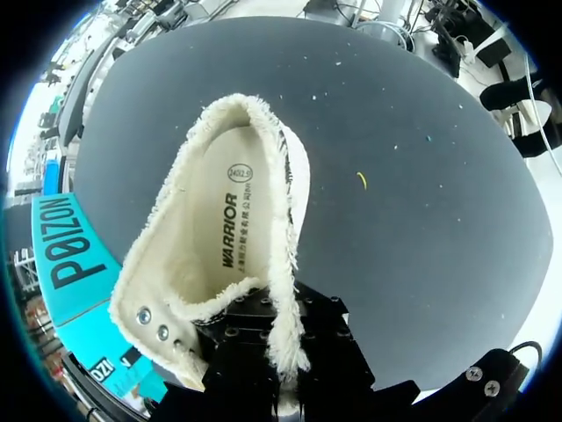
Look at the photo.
Query: distance camera the insole at (230, 212)
Result: Approximately 116 mm.
Query: What is the Euclidean distance between the insole at (230, 212) and pixel (196, 202)?
Result: Approximately 26 mm.
Query: how far apart pixel (219, 163) and pixel (365, 198)
Result: Approximately 103 mm.
Query: What depth does the camera see pixel (365, 198) at?
Result: Approximately 122 mm.
Query: Compute the norm of the vector from pixel (354, 182) to pixel (420, 201).
Result: Approximately 56 mm.
